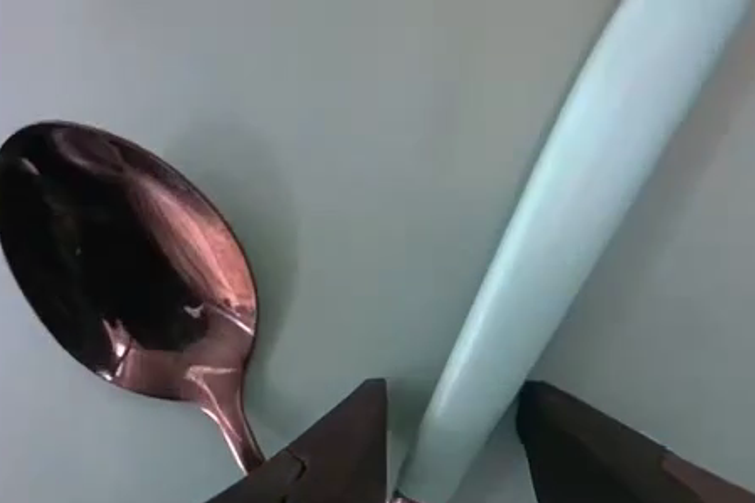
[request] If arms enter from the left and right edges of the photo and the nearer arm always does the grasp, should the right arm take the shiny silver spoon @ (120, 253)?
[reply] No.
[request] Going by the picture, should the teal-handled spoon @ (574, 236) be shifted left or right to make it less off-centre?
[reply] Left.
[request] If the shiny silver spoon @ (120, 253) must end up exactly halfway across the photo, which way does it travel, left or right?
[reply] Right.
